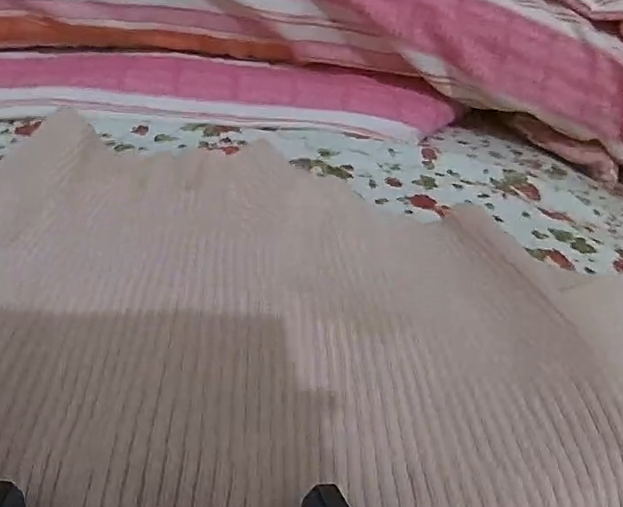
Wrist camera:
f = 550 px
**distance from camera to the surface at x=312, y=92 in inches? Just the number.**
15.6

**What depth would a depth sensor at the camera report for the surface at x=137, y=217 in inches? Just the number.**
8.3

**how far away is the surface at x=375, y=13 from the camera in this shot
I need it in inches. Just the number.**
14.7

